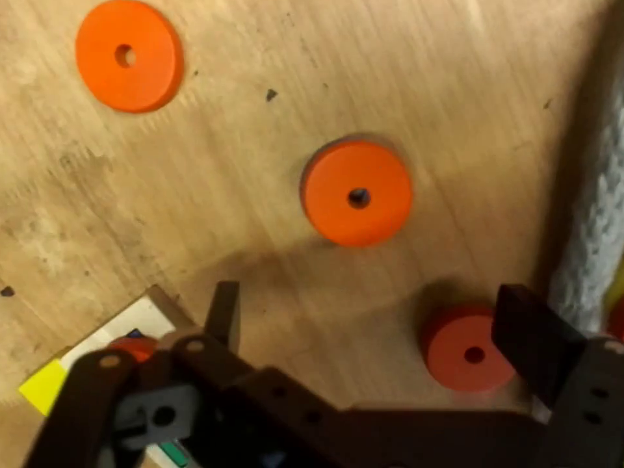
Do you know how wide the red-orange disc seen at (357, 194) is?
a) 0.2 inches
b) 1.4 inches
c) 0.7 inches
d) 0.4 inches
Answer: b
